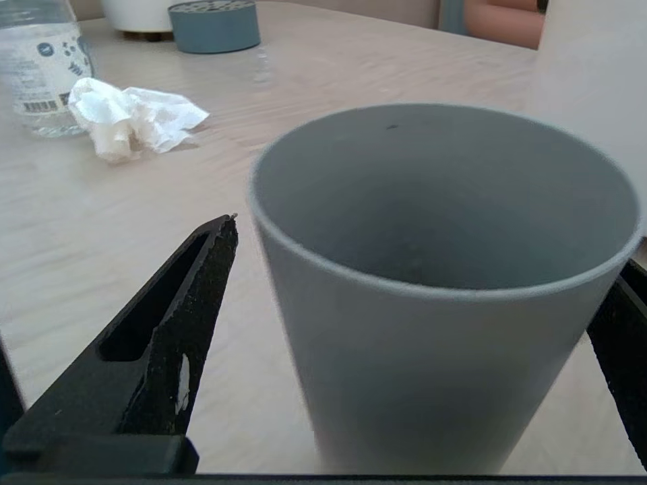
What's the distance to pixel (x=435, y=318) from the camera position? 6.1cm
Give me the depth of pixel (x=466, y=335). 6.3cm
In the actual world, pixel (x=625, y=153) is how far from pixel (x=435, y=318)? 21.6cm
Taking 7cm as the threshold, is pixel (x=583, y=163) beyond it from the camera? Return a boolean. True
